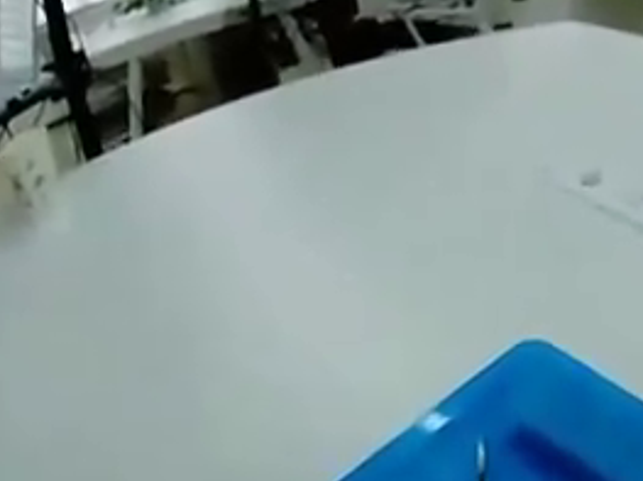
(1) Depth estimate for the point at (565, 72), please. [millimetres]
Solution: 619
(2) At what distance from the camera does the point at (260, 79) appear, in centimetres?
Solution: 232.6
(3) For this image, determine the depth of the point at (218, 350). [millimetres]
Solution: 300
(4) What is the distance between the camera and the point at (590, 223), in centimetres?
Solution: 33.0
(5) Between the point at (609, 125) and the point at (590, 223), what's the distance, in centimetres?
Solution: 19.8
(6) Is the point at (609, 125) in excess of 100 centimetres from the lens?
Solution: No.
